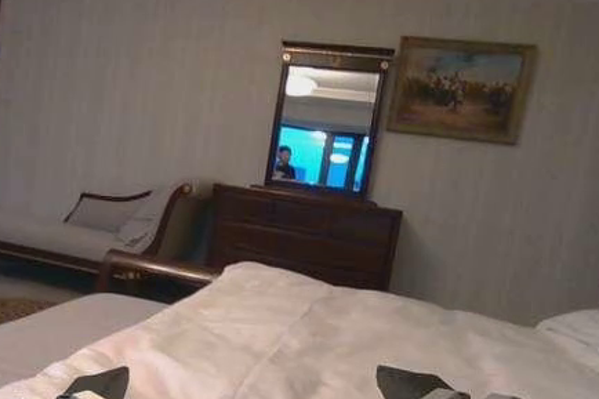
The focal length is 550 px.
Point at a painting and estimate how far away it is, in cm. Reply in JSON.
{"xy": [461, 89], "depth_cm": 334.0}
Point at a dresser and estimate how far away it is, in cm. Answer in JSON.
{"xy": [305, 235], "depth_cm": 321.0}
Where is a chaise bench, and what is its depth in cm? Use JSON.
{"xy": [57, 235], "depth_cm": 345.9}
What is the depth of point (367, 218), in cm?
310.5
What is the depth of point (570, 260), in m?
3.26
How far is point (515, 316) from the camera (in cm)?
336.9
